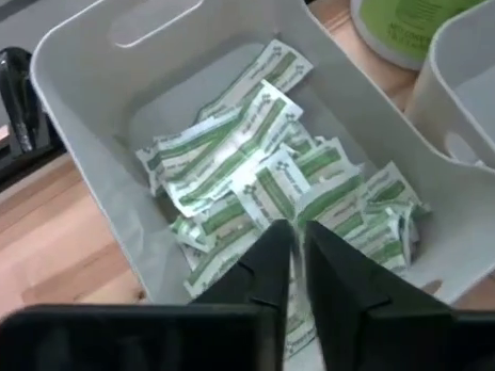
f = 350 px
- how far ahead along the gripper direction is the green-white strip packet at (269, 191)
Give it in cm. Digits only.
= 5.9
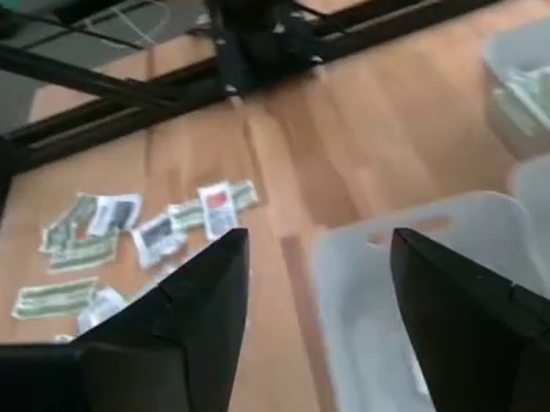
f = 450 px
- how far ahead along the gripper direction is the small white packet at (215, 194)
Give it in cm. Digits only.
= 32.2
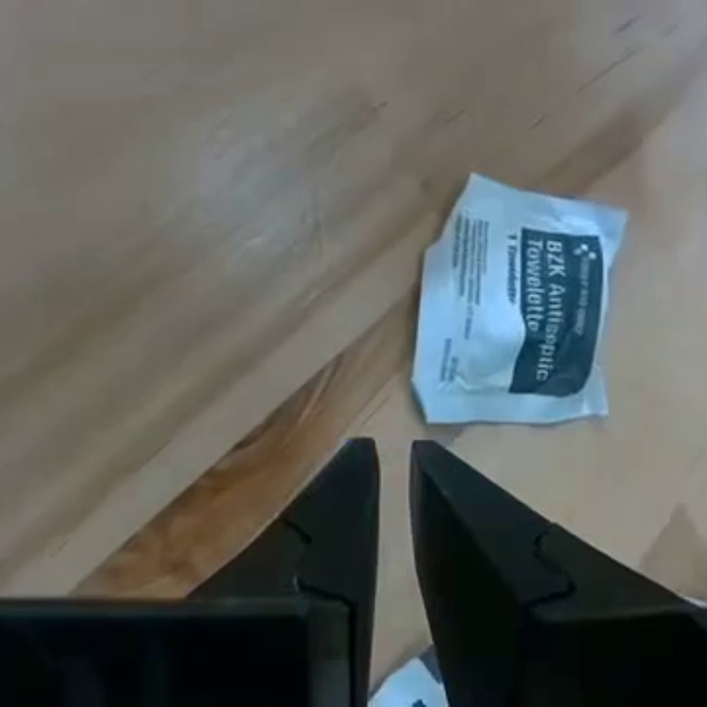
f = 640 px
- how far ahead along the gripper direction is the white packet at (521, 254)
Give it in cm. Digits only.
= 4.1
